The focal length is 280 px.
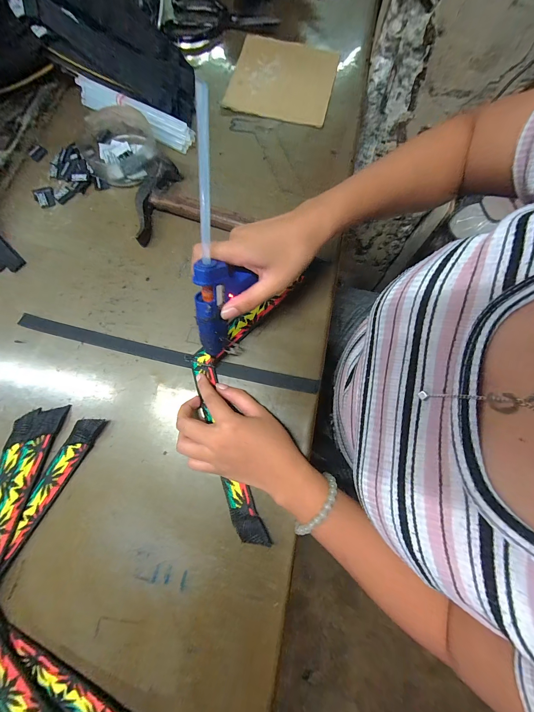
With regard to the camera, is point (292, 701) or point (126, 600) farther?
point (292, 701)

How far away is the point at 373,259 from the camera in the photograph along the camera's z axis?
2.565ft

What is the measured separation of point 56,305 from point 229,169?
0.301 m

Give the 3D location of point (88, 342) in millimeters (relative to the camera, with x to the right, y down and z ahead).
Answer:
(-219, -17, 338)

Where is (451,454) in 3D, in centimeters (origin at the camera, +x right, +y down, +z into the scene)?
(10.8, 5.8, 16.1)

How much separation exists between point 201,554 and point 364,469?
19.7cm

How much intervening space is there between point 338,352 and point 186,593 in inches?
14.62

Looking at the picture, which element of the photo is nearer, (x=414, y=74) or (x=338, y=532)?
(x=338, y=532)

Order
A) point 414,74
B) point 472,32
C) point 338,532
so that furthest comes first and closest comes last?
point 414,74 > point 472,32 > point 338,532

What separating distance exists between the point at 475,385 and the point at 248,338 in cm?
23.3

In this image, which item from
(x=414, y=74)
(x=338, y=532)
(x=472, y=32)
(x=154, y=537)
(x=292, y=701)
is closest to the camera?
(x=338, y=532)

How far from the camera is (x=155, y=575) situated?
27.9 cm

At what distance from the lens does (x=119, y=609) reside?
273mm

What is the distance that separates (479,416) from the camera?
15.6 cm

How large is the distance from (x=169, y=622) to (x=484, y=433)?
1.087 feet

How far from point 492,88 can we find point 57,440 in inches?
28.10

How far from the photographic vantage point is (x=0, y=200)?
383 mm

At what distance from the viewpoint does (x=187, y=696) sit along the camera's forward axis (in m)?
0.259

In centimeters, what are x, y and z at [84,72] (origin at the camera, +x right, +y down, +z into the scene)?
(-26.7, -41.4, 40.3)

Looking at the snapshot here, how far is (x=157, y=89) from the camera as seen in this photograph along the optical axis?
1.300 feet

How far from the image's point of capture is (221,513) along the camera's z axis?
0.294 m

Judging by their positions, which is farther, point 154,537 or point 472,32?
point 472,32

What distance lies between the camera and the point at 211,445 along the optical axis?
10.49 inches
